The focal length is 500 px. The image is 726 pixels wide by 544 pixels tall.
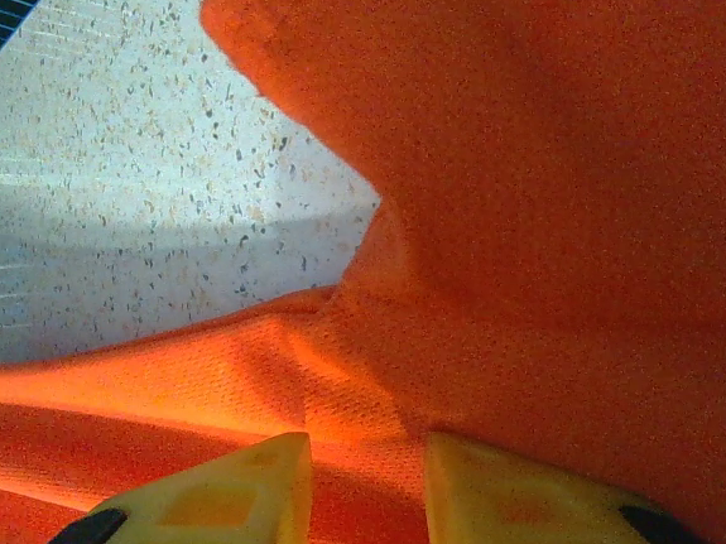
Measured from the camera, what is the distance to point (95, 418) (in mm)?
147

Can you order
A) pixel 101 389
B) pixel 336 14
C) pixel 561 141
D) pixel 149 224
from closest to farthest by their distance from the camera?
pixel 561 141 → pixel 336 14 → pixel 101 389 → pixel 149 224

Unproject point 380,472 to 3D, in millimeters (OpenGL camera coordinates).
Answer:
(4, -41, -100)

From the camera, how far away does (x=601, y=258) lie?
2.81 inches

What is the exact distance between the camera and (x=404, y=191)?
3.52 inches

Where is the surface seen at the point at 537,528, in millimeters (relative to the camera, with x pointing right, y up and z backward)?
(21, -31, -59)

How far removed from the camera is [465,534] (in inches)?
2.37

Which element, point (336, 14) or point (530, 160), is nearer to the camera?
point (530, 160)

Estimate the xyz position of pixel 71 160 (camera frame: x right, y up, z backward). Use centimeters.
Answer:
(-12.6, 4.8, -21.1)

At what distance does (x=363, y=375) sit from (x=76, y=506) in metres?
0.104

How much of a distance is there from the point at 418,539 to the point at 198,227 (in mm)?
102

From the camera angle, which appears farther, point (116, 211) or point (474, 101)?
point (116, 211)

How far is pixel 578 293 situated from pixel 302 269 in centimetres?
6.4

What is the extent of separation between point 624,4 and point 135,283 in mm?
166

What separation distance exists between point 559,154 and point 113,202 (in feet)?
0.545

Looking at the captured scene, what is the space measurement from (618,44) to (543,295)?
38mm

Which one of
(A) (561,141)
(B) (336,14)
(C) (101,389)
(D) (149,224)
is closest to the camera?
(A) (561,141)

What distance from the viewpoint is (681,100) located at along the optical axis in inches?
2.57

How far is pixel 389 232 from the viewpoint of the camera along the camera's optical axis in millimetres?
94

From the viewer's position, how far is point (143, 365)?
12.6 cm

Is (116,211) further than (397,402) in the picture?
Yes

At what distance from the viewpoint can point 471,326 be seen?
84 mm

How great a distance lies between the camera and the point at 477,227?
0.082 m
